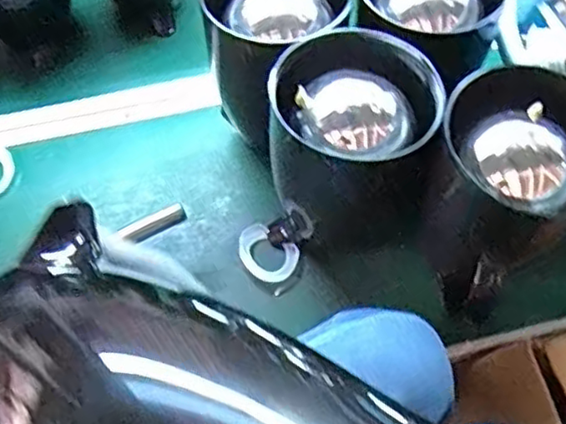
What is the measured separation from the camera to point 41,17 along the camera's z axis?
2.601 feet

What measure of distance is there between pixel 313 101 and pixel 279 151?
58 mm

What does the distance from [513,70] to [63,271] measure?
14.57 inches

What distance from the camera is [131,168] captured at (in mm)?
697

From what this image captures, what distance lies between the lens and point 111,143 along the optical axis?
712mm

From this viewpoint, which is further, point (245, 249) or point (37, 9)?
point (37, 9)

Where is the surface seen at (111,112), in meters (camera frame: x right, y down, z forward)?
(-0.190, -0.110, 0.720)

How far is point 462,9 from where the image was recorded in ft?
1.900

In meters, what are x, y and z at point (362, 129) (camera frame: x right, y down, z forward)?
(0.063, -0.065, 0.519)

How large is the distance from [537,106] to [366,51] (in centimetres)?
13.8

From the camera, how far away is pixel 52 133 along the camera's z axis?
0.709 m

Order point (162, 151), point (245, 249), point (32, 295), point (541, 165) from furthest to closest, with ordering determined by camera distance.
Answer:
point (162, 151)
point (245, 249)
point (541, 165)
point (32, 295)

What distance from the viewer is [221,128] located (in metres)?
0.706

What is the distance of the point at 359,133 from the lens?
519 mm

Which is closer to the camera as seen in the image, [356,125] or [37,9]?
[356,125]

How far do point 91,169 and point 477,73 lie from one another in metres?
0.412

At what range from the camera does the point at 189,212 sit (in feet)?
2.164

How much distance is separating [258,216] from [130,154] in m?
0.165

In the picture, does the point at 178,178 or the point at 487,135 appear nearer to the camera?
the point at 487,135

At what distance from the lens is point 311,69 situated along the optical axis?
1.700 feet

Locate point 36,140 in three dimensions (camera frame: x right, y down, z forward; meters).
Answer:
(-0.268, -0.078, 0.706)

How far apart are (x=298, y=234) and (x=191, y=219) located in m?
0.112

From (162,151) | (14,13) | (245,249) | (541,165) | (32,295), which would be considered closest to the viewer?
(32,295)
